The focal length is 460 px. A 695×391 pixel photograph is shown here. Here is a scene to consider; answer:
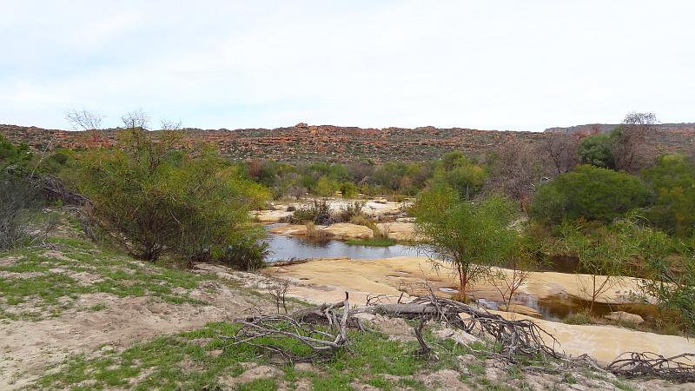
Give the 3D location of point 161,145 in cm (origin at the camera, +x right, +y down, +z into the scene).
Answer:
(-663, -178, 1622)

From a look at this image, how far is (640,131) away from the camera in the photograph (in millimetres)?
37500

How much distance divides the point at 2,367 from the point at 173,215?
28.6ft

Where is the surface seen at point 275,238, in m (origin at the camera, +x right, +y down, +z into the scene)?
(-5.07, 3.04, 32.25)

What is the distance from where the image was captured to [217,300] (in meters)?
12.1

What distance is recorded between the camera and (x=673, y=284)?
1356 centimetres

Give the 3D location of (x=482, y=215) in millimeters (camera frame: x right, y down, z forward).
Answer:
(5257, 761, 17734)

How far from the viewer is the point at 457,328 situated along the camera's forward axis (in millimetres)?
9219

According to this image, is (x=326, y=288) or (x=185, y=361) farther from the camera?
(x=326, y=288)

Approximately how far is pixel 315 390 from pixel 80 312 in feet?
20.4

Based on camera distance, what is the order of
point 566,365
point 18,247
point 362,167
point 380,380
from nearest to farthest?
point 380,380 → point 566,365 → point 18,247 → point 362,167

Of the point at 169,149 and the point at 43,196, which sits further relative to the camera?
the point at 43,196

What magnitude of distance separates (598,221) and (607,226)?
37.7 inches

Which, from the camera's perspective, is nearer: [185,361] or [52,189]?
[185,361]

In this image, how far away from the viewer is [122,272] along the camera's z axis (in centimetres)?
1260

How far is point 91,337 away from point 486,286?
1778cm

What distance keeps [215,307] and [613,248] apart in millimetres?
13784

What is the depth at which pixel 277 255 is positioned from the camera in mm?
27328

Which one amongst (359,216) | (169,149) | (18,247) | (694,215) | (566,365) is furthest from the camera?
(359,216)

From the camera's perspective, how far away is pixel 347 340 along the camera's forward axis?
779 cm

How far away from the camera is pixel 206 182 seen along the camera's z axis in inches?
642

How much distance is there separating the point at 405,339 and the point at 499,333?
2.10 meters

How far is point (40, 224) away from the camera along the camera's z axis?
16312mm
